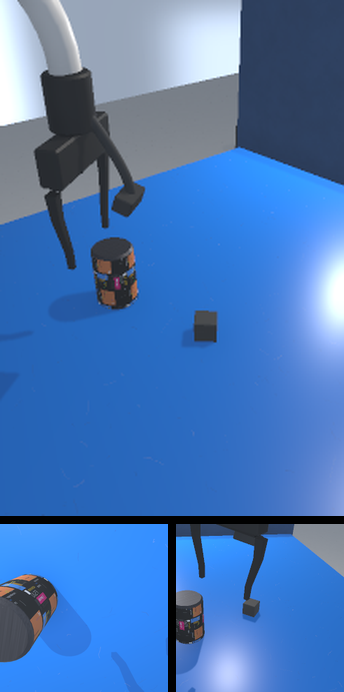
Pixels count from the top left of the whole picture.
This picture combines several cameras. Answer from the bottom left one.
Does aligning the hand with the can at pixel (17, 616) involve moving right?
no

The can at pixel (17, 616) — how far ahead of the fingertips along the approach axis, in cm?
Approximately 6.2 cm.

